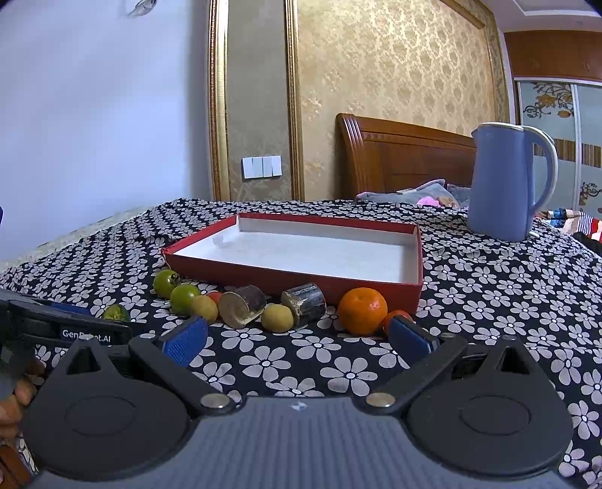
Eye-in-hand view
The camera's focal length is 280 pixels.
The real width of the orange at (x=362, y=308) is roughly 40 mm.
The distance between the lens and the jug is 433 mm.
